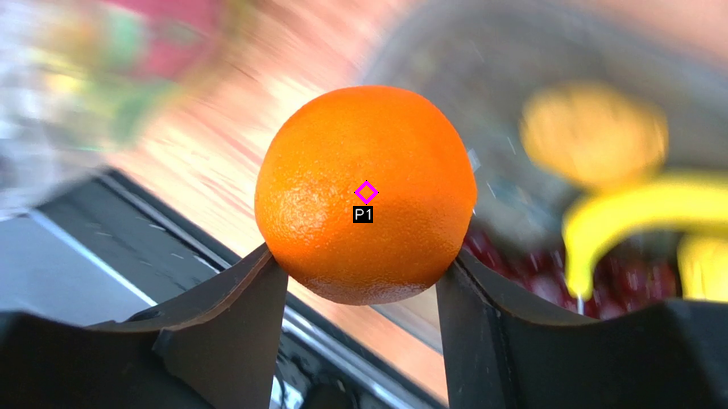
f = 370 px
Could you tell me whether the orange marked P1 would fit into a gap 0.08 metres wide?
yes
